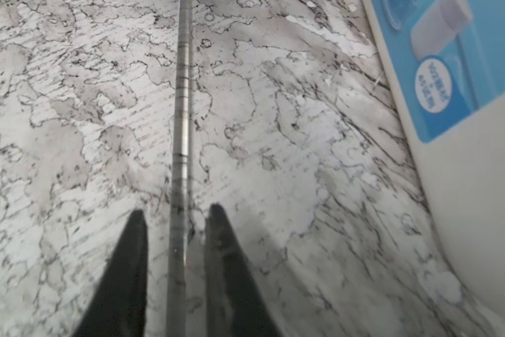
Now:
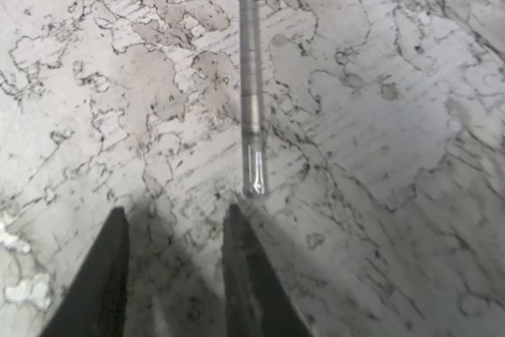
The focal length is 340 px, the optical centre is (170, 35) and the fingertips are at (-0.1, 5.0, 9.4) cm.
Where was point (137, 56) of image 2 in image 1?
[51, 130]
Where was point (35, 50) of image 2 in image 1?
out of view
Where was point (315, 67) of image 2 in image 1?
[206, 141]
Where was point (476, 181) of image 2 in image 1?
[339, 244]
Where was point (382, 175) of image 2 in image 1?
[258, 239]
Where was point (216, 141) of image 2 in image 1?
[113, 208]
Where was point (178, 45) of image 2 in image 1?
[89, 120]
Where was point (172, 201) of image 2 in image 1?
[64, 267]
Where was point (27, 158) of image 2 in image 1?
out of view
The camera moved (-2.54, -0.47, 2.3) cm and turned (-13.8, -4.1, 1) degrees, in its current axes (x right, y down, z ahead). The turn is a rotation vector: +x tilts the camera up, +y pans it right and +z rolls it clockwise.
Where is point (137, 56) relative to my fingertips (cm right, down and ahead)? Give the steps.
Same point in image 1: (51, 130)
Lens distortion: small
With the camera's turn undone = (51, 130) rotated by (13.8, 4.1, -1) degrees = (82, 46)
Shift in x = 82 - 137 = -55 px
Pixels from centre = 82 - 170 = -88 px
Depth = (focal length * move right - pixels from centre * move ahead) / shift = (340 * (-2.54) - (-88) * 2.3) / (-55) = (-863.6 - (-202.4)) / (-55) = -661.2 / (-55) = 12.0 cm
Right of the camera = (x - centre x) * depth / focal length = (137 - 170) * 12.0 / 340 = -1.2 cm
Down from the camera = (y - centre y) * depth / focal length = (56 - 35) * 12.0 / 340 = 0.7 cm
From the fingertips = (right, down, depth) - fingertips = (-1.2, 0.7, 12.0) - (-0.1, 5.0, 9.4) = (-1.1, -4.3, 2.6) cm
Between the fingers? no
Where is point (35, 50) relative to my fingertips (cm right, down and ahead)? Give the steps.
Same point in image 1: out of view, so can't triangulate
Estimated depth: about 11.9 cm
Right of the camera = (x - centre x) * depth / focal length = (35 - 170) * 11.9 / 340 = -4.7 cm
Down from the camera = (y - centre y) * depth / focal length = (50 - 35) * 11.9 / 340 = 0.5 cm
From the fingertips = (right, down, depth) - fingertips = (-4.7, 0.5, 11.9) - (-0.1, 5.0, 9.4) = (-4.6, -4.5, 2.5) cm
Between the fingers? no
